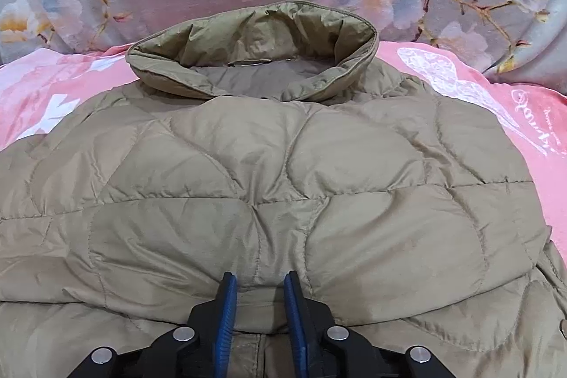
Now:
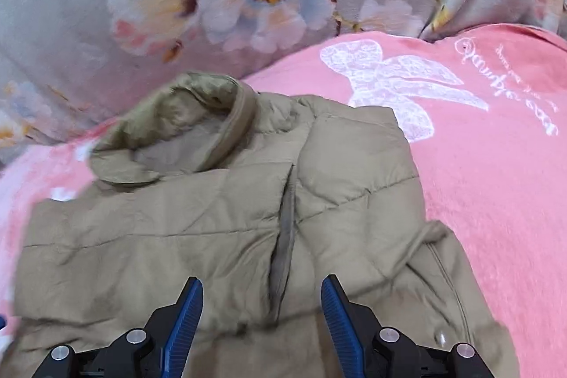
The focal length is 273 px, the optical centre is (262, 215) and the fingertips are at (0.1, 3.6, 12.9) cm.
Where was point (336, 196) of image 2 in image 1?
[483, 174]
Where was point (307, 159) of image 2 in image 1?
[445, 129]
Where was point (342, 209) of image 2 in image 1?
[487, 189]
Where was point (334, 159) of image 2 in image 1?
[470, 139]
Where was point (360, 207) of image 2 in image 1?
[502, 192]
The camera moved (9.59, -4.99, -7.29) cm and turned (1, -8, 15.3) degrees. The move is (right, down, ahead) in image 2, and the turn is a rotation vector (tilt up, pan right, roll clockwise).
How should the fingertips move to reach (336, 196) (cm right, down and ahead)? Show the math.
In image 1: (483, 174)
Lens distortion: too large to triangulate
Depth ≈ 18.6 cm
Right of the camera ≈ 5.2 cm
Down from the camera ≈ -1.4 cm
Offset = (right, down, depth) − fingertips = (5.2, -1.4, 18.6) − (0.1, 3.6, 12.9) = (5.1, -5.0, 5.7) cm
If I closed now, would that point be between the fingertips? no
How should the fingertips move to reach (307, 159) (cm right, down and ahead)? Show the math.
In image 1: (445, 129)
Lens distortion: too large to triangulate
Depth ≈ 21.1 cm
Right of the camera ≈ 3.6 cm
Down from the camera ≈ -4.5 cm
Offset = (right, down, depth) − fingertips = (3.6, -4.5, 21.1) − (0.1, 3.6, 12.9) = (3.5, -8.1, 8.2) cm
If I closed now, would that point be between the fingertips? no
